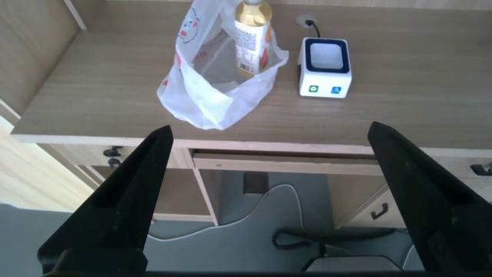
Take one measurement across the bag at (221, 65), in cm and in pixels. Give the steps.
Real size ≈ 18.5 cm
Opposite edges: (176, 42), (268, 90)
Apparent size = √((268 - 176)² + (90 - 42)²) = 104 px
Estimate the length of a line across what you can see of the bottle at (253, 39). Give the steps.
Real size ≈ 6.7 cm
Opposite edges: (236, 39), (270, 39)
Apparent size = 270 - 236 = 34 px
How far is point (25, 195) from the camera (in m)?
0.955
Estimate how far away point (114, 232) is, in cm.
7.6
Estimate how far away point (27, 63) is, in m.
0.524
